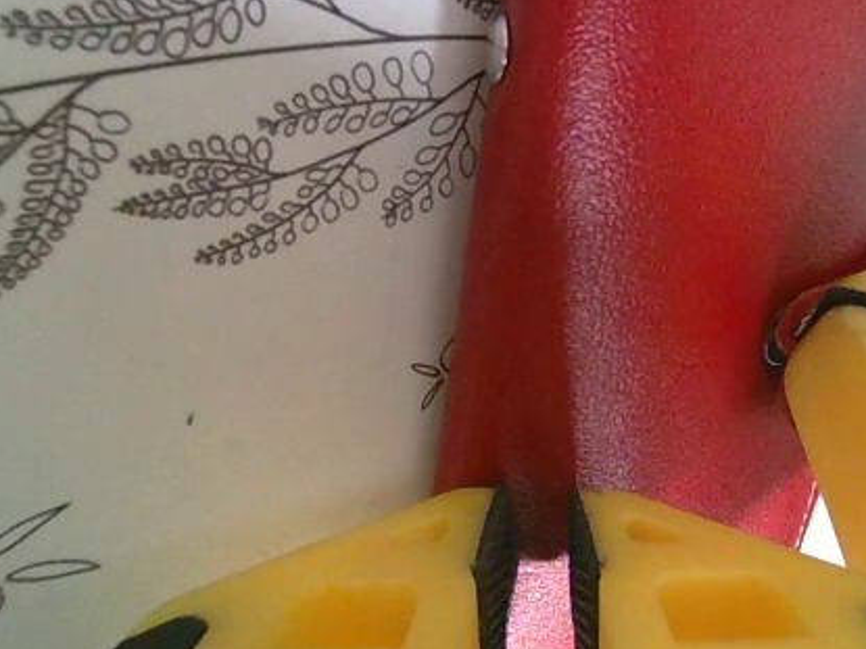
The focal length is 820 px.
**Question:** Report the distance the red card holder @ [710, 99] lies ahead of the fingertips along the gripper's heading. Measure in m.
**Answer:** Around 0.011 m.

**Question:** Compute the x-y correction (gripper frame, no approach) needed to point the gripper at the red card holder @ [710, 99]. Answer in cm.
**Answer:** Right: 1.7 cm, up: 4.7 cm.

